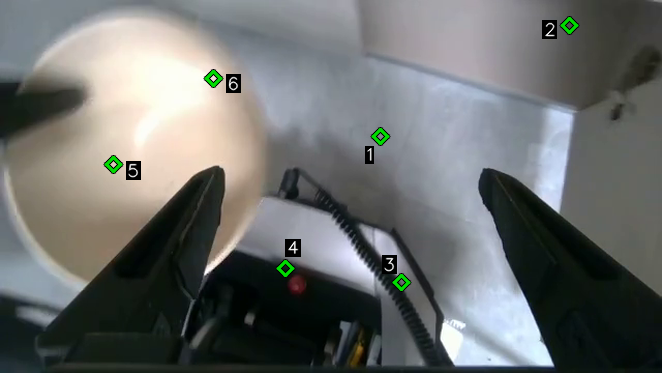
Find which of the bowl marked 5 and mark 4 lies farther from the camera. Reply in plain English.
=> I'd go with mark 4.
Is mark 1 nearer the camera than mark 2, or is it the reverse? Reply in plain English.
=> Looks like mark 2.
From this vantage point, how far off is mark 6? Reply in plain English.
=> Its depth is about 22.8 centimetres.
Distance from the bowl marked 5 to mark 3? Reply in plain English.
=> Just about 39.1 centimetres.
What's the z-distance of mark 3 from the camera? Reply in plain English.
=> It's 49.0 centimetres away.
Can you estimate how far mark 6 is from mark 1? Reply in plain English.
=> approx 53.9 centimetres
